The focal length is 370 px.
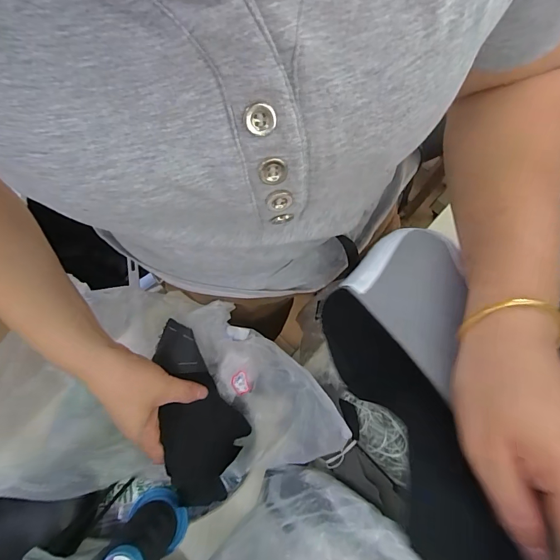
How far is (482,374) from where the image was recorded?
0.210 meters

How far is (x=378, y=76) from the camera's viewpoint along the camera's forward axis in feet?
0.457

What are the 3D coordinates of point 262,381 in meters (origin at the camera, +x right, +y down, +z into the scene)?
(-0.020, 0.111, 0.411)

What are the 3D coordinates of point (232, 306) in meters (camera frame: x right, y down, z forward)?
(-0.052, 0.028, 0.406)

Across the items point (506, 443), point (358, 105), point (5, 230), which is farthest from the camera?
point (5, 230)

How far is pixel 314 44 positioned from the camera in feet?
0.423

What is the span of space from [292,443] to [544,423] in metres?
0.252

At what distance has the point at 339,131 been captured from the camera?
149 mm

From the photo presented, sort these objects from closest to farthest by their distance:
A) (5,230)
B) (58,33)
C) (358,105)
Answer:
(58,33)
(358,105)
(5,230)

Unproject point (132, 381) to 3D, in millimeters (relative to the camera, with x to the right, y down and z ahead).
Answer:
(-132, 91, 332)

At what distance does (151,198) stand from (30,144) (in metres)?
0.047

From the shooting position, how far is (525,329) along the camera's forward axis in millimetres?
216

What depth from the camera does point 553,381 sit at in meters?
0.202

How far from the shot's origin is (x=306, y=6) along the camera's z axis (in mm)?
125

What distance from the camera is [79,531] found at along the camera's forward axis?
0.360 metres

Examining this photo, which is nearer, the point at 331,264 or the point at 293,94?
the point at 293,94

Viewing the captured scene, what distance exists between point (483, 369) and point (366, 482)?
0.251 metres

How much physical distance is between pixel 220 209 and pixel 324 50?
8.0 cm

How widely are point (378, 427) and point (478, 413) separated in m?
0.253

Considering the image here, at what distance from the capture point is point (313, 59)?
130 mm

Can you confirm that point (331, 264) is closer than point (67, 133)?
No

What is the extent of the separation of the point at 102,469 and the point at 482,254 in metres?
0.372

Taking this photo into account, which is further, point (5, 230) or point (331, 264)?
point (331, 264)
